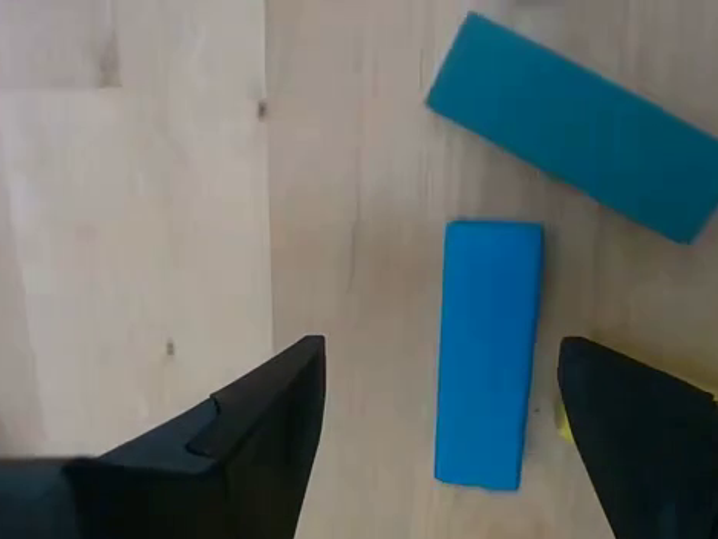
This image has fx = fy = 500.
1. whats the distance gripper tips -> the blue block seen at (568, 121)
Give it in inches. Leave out the unit.
2.6
